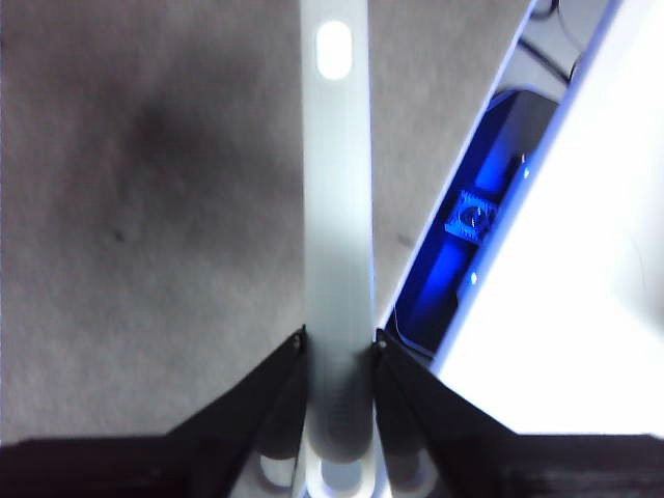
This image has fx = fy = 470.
Depth to the spot at pixel (494, 380), please.
Answer: 11 inches
distance camera the spot at pixel (447, 46)
Answer: 10 inches
For this image, determine the depth of the spot at pixel (394, 60).
Answer: 10 inches
What's the distance from my viewpoint to the spot at pixel (442, 130)?
Answer: 10 inches
